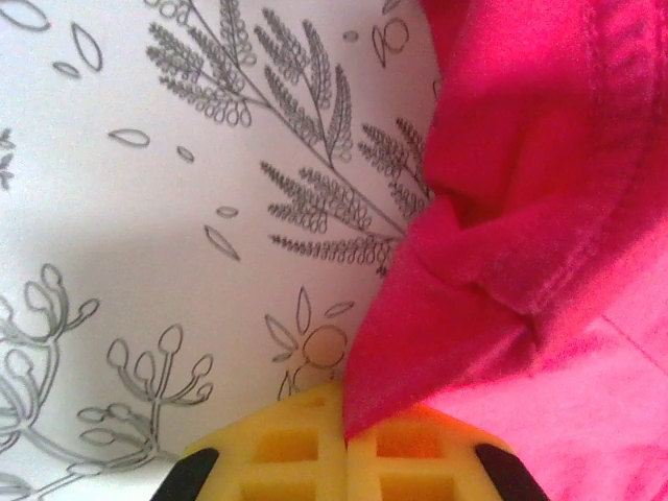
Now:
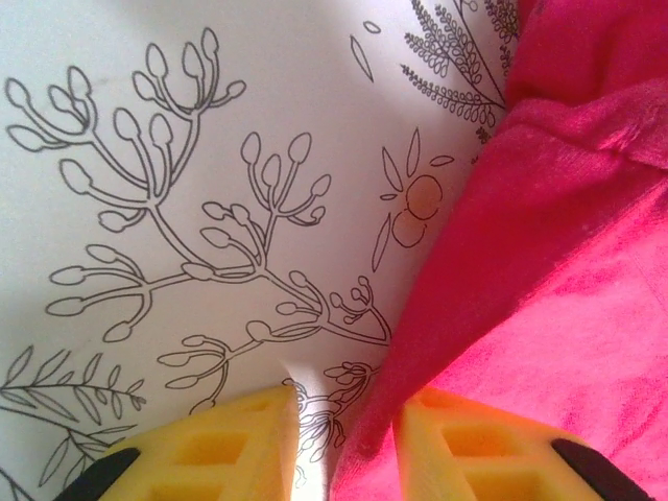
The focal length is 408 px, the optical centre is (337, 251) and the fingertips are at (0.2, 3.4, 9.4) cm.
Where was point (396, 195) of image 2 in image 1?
[291, 354]
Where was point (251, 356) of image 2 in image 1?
out of view
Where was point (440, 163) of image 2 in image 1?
[338, 311]
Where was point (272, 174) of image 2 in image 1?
[146, 370]
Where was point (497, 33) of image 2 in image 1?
[382, 173]
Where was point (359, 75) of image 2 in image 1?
[223, 259]
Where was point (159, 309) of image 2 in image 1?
out of view
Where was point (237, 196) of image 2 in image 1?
[114, 397]
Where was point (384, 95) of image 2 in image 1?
[257, 268]
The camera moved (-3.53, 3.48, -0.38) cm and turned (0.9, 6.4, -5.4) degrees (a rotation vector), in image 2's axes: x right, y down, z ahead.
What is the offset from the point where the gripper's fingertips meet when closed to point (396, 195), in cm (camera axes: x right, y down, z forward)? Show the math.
Same point in image 1: (291, 354)
Lens distortion: small
With the camera's turn undone = (291, 354) rotated by (-0.9, -6.4, 5.4) degrees = (234, 356)
Disparity in x = 234 - 396 = -162 px
Pixels from centre = 234 - 337 = -103 px
Depth = (focal length × move right - pixels from centre × move ahead) / disparity = (408 × (-3.53) - (-103) × (-0.38)) / (-162) = (-1440.24 - 39.14) / (-162) = -1479.38 / (-162) = 9.1 cm
Right of the camera = (x - centre x) × depth / focal length = (396 - 337) × 9.1 / 408 = 1.3 cm
Down from the camera = (y - centre y) × depth / focal length = (195 - 251) × 9.1 / 408 = -1.2 cm
Offset = (right, down, depth) - fingertips = (1.3, -1.2, 9.1) - (0.2, 3.4, 9.4) = (1.1, -4.6, -0.3) cm
Would the fingertips close on that exact spot? no
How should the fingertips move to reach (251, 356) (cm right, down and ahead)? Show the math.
Same point in image 1: out of view, so can't triangulate
Depth by eye ≈ 8.5 cm
Right of the camera = (x - centre x) × depth / focal length = (251 - 337) × 8.5 / 408 = -1.8 cm
Down from the camera = (y - centre y) × depth / focal length = (356 - 251) × 8.5 / 408 = 2.2 cm
Offset = (right, down, depth) - fingertips = (-1.8, 2.2, 8.5) - (0.2, 3.4, 9.4) = (-2.0, -1.2, -0.9) cm
Would the fingertips close on that exact spot? maybe
